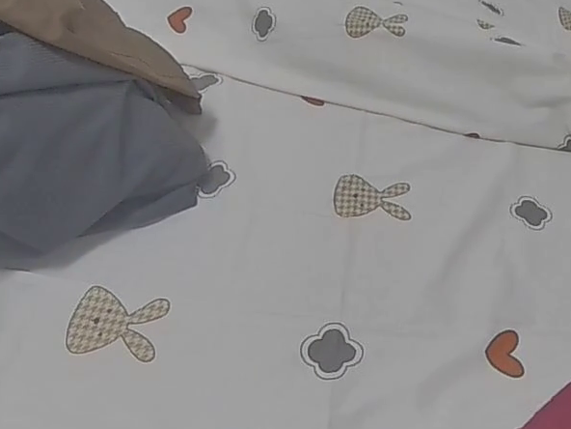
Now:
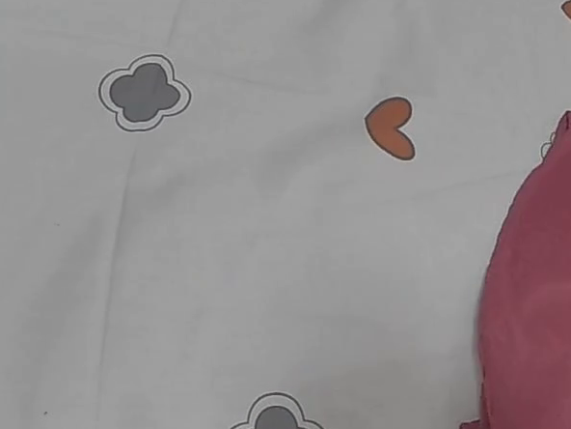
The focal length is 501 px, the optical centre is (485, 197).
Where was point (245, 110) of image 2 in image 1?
[401, 356]
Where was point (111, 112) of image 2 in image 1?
[311, 367]
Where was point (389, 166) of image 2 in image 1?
[506, 384]
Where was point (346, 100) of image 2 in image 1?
[470, 338]
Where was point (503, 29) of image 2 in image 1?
out of view
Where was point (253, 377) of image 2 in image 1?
out of view
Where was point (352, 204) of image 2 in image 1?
[483, 415]
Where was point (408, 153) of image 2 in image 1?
[519, 371]
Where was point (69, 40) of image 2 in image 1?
[273, 315]
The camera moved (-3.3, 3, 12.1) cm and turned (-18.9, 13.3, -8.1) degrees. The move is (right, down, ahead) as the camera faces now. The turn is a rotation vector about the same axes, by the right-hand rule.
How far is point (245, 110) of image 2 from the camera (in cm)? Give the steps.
Same point in image 1: (401, 356)
Lens distortion: too large to triangulate
Estimated depth ≈ 26.0 cm
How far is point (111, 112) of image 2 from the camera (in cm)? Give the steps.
Same point in image 1: (311, 367)
Lens distortion: too large to triangulate
Estimated depth ≈ 21.9 cm
